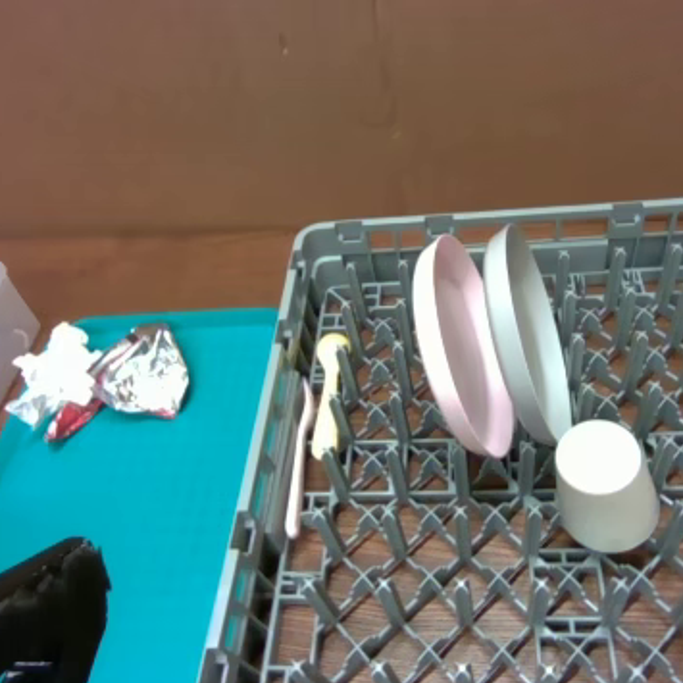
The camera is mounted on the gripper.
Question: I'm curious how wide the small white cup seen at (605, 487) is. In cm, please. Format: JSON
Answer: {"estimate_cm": 6.6}

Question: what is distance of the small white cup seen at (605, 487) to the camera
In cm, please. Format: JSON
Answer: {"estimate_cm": 41.4}

